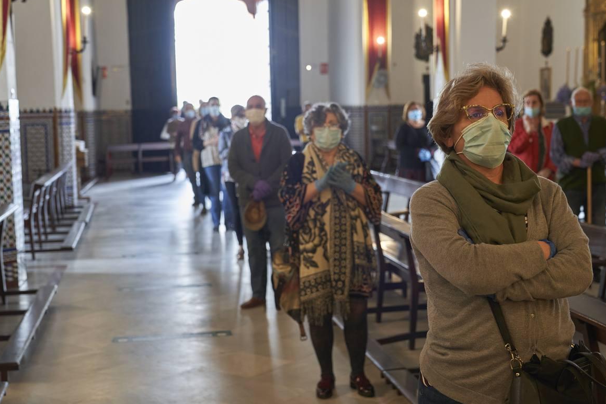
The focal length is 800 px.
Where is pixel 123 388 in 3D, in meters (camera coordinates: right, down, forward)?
(-1.06, 1.10, 4.79)

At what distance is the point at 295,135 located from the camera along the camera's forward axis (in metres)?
19.8

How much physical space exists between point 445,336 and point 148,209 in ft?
35.8

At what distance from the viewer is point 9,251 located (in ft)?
23.8

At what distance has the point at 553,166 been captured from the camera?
7404 millimetres

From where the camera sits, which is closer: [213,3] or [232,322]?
[232,322]

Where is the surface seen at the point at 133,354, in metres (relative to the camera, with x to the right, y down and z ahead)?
(-1.13, 1.02, 5.44)

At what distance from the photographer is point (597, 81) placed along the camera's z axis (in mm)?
14925

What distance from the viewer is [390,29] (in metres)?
18.3

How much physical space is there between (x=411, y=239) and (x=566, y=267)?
422 mm

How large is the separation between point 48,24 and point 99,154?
8411 mm

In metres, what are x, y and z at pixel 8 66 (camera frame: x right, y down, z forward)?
(-2.66, -1.23, 7.33)

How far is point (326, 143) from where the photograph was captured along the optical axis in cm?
443

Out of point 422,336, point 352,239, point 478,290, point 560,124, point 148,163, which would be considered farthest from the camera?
point 148,163

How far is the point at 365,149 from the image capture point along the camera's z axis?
18.6 m

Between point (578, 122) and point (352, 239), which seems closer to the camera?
point (352, 239)

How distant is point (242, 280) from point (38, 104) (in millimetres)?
5350

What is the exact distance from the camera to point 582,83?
1541cm

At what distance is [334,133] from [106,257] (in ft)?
16.8

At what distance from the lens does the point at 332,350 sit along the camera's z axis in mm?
5286

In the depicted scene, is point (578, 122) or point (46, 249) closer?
point (578, 122)

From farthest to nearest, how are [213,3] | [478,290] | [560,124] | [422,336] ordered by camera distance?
[213,3]
[560,124]
[422,336]
[478,290]

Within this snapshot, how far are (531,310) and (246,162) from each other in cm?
427
